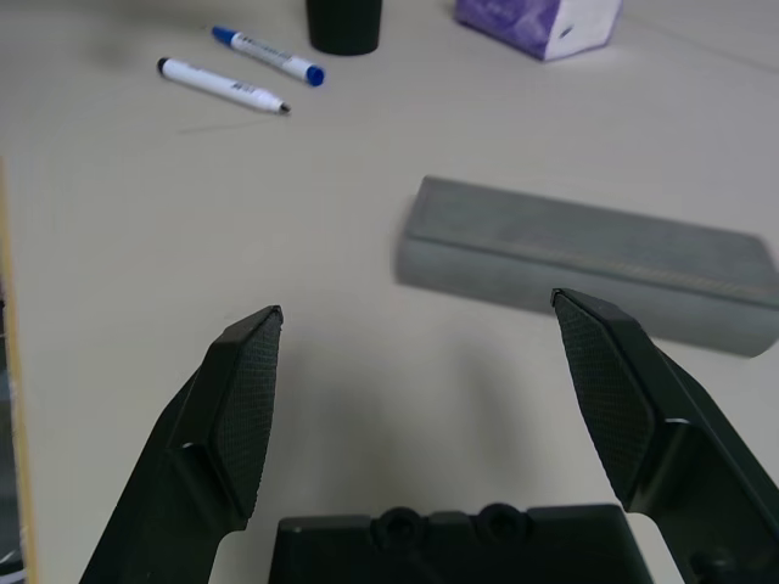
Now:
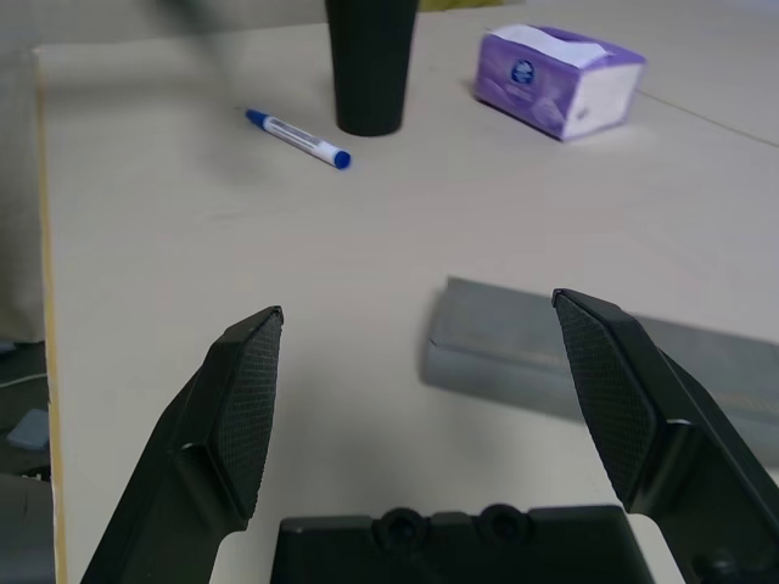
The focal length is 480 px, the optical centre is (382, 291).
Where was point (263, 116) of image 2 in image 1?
[231, 33]
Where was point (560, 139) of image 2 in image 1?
[542, 59]
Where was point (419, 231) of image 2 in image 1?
[396, 144]
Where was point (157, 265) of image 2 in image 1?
[118, 176]
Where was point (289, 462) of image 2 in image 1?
hidden
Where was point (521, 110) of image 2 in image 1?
[502, 29]
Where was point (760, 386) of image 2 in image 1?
[739, 272]
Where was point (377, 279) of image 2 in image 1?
[352, 187]
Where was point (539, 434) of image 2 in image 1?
[518, 328]
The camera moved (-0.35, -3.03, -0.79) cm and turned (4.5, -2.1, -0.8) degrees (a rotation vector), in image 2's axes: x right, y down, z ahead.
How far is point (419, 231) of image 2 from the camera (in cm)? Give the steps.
In image 1: (396, 144)
Lens distortion: small
Corrected for the turn = (396, 144) rotated by (-4.5, 2.1, 0.8) degrees = (415, 184)
Parallax in y = 184 - 231 = -47 px
Pixels from centre = 184 - 291 = -107 px
Depth = (focal length · move down - pixels from centre · move ahead) / parallax = (480 · (-3.03) - (-107) · (-0.79)) / (-47) = (-1454.4 - 84.53) / (-47) = -1538.93 / (-47) = 32.7 cm
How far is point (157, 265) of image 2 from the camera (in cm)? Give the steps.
In image 1: (118, 176)
Lens distortion: small
Corrected for the turn = (118, 176) rotated by (-4.5, 2.1, 0.8) degrees = (146, 214)
Parallax in y = 214 - 265 = -51 px
Pixels from centre = 214 - 291 = -77 px
Depth = (focal length · move down - pixels from centre · move ahead) / parallax = (480 · (-3.03) - (-77) · (-0.79)) / (-51) = (-1454.4 - 60.83) / (-51) = -1515.23 / (-51) = 29.7 cm
